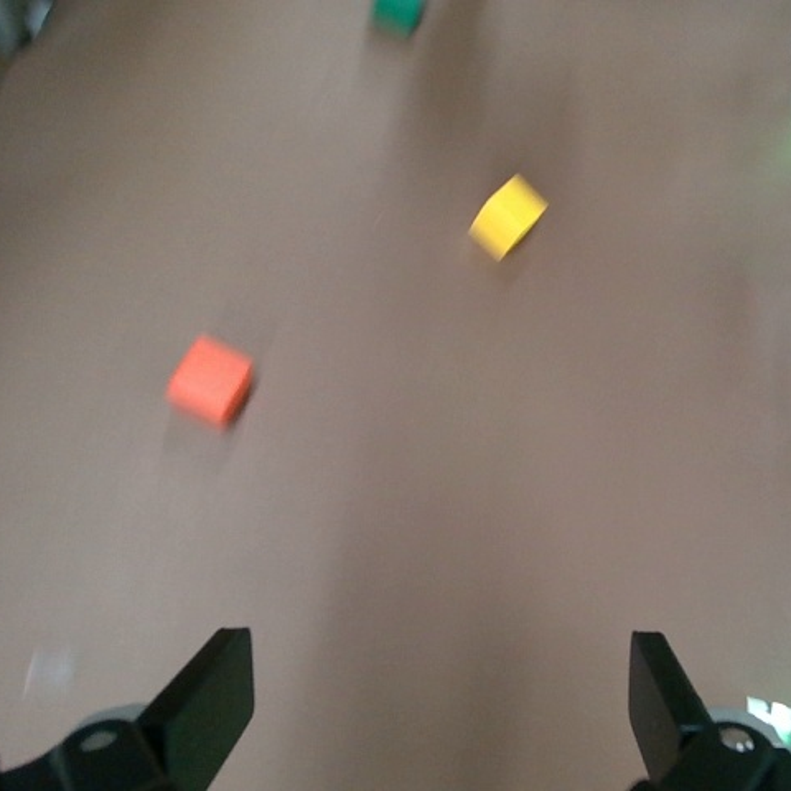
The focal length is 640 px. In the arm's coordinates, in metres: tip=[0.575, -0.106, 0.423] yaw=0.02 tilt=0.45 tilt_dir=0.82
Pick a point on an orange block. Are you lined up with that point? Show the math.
Orange block: pixel (210, 383)
Going straight down, the gripper lands at: (321, 581)
Gap right in the image ~ -0.100 m
Gap up in the image ~ 0.164 m
Image right, in the arm's axes = (cos(yaw), sin(yaw)) = (cos(0.02), sin(0.02)) = (1.000, 0.020)
Image up, in the arm's axes = (-sin(yaw), cos(yaw)) = (-0.020, 1.000)
Move = gap right * image right + gap up * image up = -0.100 * (1.000, 0.020) + 0.164 * (-0.020, 1.000) = (-0.103, 0.162) m
New position = tip + move = (0.575, -0.106) + (-0.103, 0.162) = (0.472, 0.056) m
Length of the move = sqrt((-0.103)**2 + 0.162**2) = 0.192 m
Lined up (within 0.02 m)? 0.192 >= 0.02, so no
